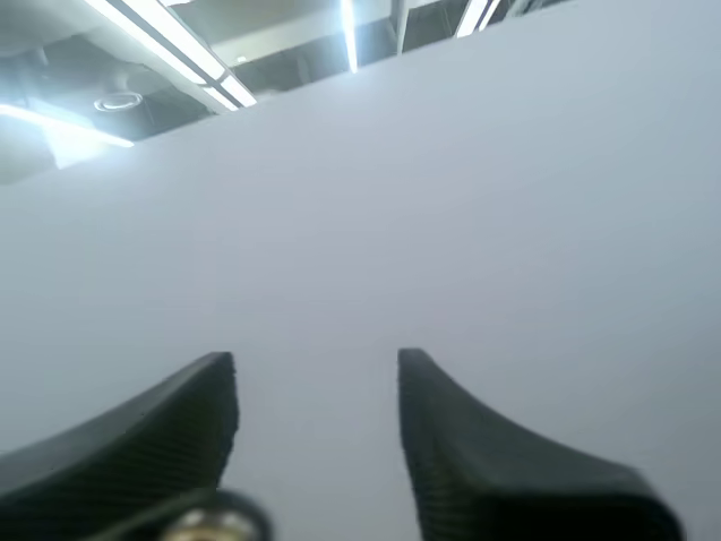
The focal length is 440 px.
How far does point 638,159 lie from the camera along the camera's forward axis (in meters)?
0.402

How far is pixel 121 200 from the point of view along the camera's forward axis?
435 mm

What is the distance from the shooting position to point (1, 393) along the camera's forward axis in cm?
44.2

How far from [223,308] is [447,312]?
212mm

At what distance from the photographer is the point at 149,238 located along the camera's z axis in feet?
1.421

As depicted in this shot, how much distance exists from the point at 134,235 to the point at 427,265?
287 mm

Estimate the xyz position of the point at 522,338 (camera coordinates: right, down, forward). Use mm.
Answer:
(151, 64, 408)

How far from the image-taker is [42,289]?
1.444 feet

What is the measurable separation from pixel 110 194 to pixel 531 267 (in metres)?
0.413

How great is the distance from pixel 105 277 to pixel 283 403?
0.214m

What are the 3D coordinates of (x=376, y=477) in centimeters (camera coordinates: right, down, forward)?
(1.6, 20.3, 43.1)

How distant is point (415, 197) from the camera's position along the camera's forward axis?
41.6cm

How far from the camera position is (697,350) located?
40.5cm

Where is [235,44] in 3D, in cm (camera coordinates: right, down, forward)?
(-78.1, -141.9, 275.4)

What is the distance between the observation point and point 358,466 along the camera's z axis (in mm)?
429

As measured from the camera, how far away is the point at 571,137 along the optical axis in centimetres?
40.7

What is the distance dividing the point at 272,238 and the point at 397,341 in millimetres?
154

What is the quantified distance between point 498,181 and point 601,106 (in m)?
0.116
